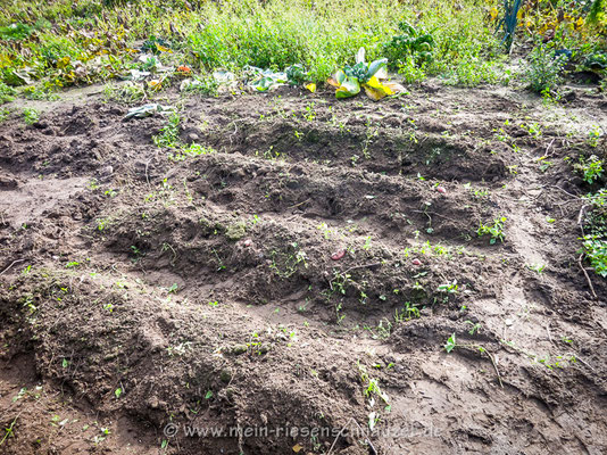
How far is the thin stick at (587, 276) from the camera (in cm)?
234.2
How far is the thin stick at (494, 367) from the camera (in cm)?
197.9
